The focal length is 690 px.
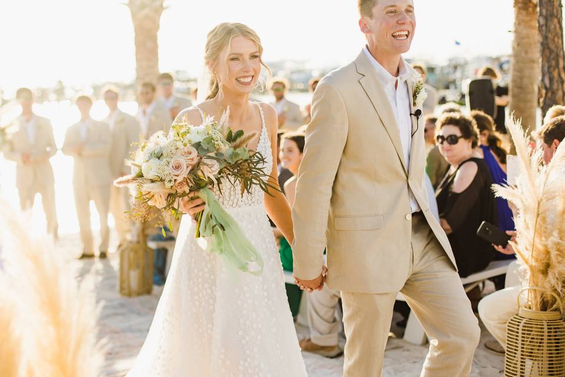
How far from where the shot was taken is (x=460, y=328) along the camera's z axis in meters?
3.40

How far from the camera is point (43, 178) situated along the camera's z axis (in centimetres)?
1075

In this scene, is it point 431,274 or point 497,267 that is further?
point 497,267

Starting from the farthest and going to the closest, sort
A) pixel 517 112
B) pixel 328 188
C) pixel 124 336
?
1. pixel 517 112
2. pixel 124 336
3. pixel 328 188

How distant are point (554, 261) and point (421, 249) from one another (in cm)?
98

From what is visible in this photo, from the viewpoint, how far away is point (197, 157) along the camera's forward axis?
10.9 feet

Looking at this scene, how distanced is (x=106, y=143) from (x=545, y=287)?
25.6ft

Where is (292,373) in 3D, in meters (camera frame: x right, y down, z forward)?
(0.06, 1.00, 3.75)

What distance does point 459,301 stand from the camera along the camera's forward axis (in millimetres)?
3453

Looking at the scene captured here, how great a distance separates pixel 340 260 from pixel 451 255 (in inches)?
22.6

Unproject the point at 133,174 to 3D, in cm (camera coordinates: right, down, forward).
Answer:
(-75, -7, 348)

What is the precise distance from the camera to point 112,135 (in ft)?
35.3

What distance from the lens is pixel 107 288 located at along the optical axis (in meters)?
8.51

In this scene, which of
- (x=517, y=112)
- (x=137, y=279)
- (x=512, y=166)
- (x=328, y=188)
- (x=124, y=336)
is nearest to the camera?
(x=328, y=188)

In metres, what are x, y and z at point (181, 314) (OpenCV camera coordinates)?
(-0.55, 0.68, 3.76)

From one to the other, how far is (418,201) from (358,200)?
0.32m

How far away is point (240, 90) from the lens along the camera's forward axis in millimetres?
3787

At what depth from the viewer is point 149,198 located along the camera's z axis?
345cm

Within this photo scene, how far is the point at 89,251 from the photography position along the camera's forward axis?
1052 centimetres

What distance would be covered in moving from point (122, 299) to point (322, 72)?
5046 centimetres

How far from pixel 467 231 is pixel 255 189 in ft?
8.65

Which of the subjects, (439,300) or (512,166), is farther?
(512,166)

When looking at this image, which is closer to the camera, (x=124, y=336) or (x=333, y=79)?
(x=333, y=79)
